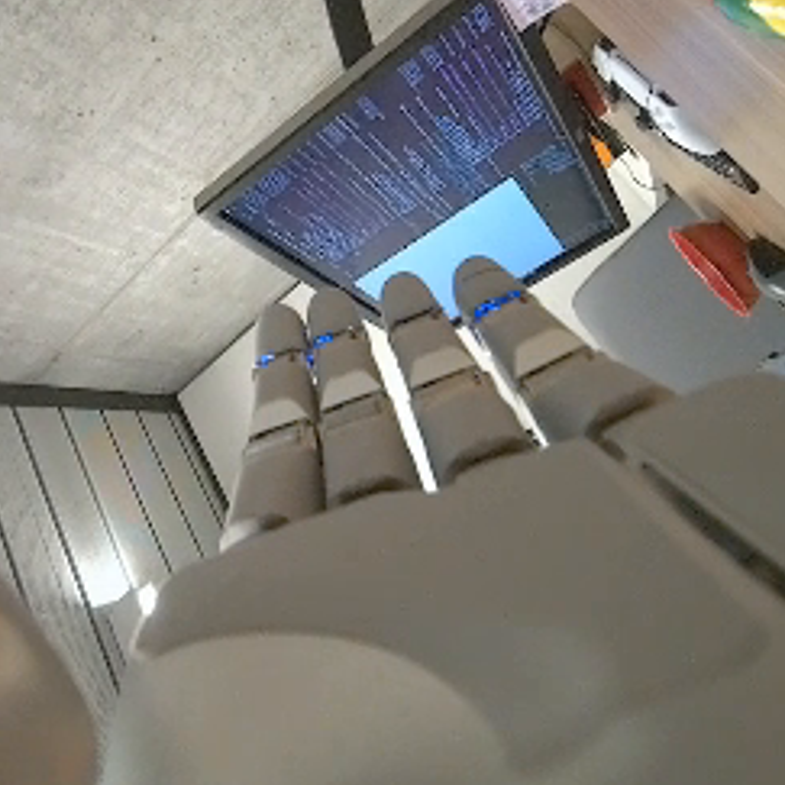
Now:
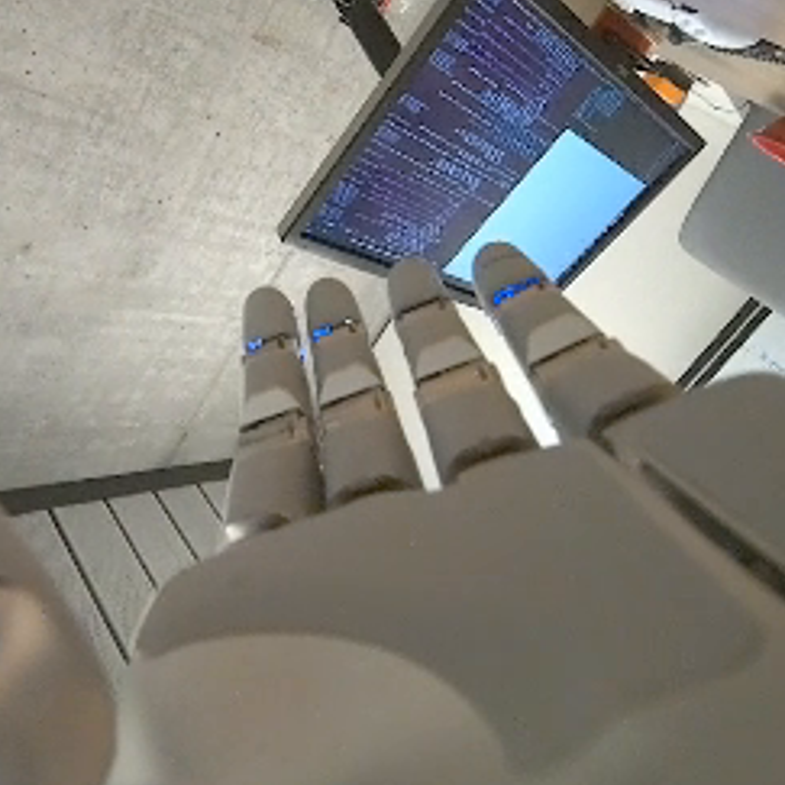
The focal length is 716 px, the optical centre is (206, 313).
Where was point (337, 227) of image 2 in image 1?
[260, 215]
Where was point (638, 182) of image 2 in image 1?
[558, 245]
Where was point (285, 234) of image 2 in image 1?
[204, 205]
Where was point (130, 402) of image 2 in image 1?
[6, 312]
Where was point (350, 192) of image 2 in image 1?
[281, 182]
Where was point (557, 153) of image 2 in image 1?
[494, 198]
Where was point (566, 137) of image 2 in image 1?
[508, 185]
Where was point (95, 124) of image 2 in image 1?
[25, 8]
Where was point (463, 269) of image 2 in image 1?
[373, 286]
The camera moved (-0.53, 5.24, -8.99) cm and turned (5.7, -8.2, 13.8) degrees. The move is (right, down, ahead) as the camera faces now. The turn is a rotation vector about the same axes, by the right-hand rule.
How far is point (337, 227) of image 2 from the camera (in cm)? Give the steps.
Same point in image 1: (260, 215)
Lens distortion: small, but non-square pixels can throw off triangulation
Depth ≈ 91.3 cm
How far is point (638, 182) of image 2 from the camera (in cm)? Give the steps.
Same point in image 1: (558, 245)
Lens distortion: small, but non-square pixels can throw off triangulation
Depth ≈ 112.7 cm
